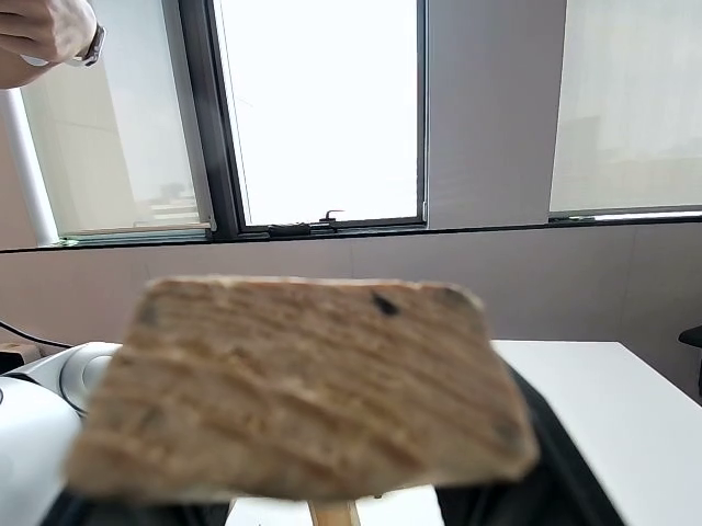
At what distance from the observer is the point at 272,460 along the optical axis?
5.0 cm

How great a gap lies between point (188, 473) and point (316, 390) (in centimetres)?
2.2

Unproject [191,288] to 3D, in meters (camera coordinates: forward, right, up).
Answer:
(0.068, -0.031, -0.001)

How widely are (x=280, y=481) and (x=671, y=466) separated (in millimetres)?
719

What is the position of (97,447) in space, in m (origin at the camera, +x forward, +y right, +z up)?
(0.051, -0.038, -0.026)

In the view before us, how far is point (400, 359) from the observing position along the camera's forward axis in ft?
0.200

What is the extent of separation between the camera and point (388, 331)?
0.064 meters

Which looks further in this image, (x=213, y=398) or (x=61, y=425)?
(x=61, y=425)

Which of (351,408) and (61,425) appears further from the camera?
(61,425)

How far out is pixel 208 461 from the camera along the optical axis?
2.00 inches

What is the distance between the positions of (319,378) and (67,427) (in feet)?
1.003

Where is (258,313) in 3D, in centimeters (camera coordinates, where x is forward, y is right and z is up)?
(6.5, -1.6, -0.6)

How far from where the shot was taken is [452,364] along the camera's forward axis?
0.201 feet

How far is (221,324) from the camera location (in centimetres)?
6.3

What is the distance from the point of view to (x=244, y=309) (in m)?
0.066

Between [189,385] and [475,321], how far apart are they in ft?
0.179

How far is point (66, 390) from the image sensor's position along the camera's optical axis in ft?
0.910

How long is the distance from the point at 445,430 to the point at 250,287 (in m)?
0.045

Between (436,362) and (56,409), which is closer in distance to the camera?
(436,362)

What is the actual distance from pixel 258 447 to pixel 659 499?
657mm

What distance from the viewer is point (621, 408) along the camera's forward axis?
62.3cm
